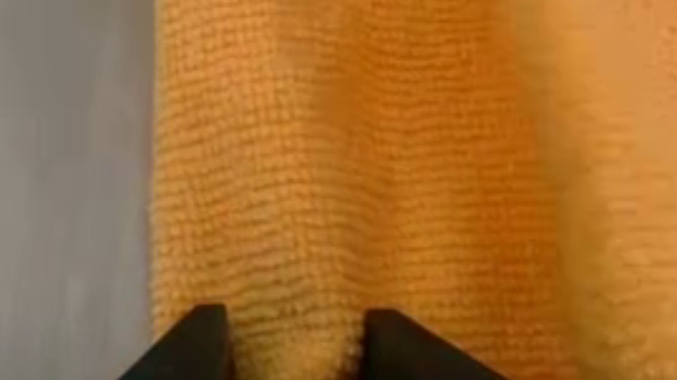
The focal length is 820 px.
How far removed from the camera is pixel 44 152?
110 mm

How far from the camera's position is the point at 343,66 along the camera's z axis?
0.402ft

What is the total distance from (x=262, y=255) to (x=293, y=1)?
0.039m

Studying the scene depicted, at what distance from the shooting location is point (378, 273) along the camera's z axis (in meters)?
0.113

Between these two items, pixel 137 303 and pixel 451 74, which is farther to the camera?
pixel 451 74

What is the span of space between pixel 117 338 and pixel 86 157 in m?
0.026

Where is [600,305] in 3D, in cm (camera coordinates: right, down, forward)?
(3.4, 1.5, 11.4)

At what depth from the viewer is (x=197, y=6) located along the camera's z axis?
11.8 centimetres

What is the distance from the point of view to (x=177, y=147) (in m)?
0.113

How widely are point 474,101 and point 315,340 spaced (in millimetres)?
44

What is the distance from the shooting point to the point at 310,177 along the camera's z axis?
11.2 cm

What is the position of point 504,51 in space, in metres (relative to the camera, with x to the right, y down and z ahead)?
(0.024, -0.021, 0.129)

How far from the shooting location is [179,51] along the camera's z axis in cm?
11.7

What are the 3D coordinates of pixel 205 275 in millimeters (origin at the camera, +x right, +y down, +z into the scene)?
(-18, 11, 107)

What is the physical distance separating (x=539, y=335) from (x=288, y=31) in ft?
0.181

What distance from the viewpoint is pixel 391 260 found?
0.115 metres

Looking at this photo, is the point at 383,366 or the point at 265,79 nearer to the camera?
the point at 383,366

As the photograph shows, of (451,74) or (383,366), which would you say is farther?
(451,74)

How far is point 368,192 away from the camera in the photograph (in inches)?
4.61

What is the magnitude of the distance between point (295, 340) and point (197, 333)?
17 millimetres
